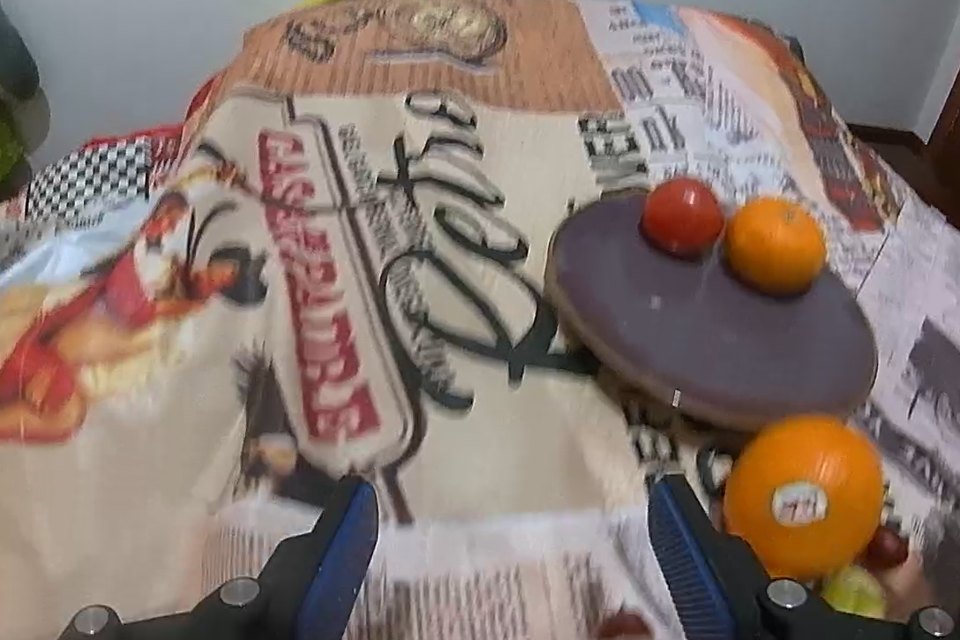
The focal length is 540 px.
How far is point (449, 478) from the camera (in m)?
0.22
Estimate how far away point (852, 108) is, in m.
1.58
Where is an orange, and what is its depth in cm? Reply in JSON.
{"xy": [806, 485], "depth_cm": 16.8}
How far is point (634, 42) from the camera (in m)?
0.48
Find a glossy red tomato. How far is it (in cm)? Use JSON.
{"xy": [683, 217], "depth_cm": 29.7}
